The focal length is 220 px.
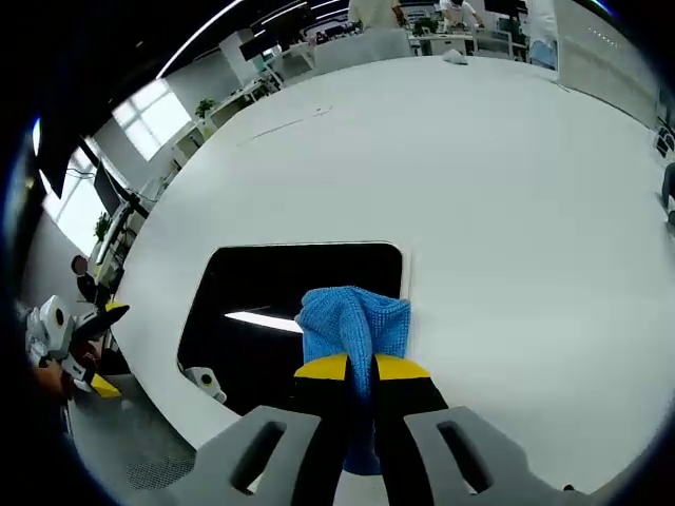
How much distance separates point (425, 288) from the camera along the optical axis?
0.151 meters

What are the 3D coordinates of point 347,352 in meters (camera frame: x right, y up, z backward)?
(-0.001, -0.050, -0.107)

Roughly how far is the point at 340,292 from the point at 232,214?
241mm

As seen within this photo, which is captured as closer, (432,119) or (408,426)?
(408,426)

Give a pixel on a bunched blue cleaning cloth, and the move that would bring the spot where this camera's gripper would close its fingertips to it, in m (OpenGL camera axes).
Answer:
(354, 323), offset (-0.009, 0.020, 0.015)

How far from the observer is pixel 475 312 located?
13.0cm

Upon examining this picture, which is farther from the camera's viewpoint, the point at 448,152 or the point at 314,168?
the point at 314,168

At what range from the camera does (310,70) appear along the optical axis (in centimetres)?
145.7

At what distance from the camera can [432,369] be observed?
12.1 cm

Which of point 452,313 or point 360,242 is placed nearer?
point 452,313

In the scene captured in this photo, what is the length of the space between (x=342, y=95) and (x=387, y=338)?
54.3cm

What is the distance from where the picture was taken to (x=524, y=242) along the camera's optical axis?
5.50 inches

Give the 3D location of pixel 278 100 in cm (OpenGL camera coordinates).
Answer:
(-26.4, 57.5, -64.1)

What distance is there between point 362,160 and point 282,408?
258mm

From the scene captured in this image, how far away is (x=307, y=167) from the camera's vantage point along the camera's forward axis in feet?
0.927

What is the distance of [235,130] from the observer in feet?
1.998

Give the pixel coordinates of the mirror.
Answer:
(273, 306)

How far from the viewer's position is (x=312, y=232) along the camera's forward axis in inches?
8.37

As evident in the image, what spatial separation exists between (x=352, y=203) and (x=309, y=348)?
0.465 feet
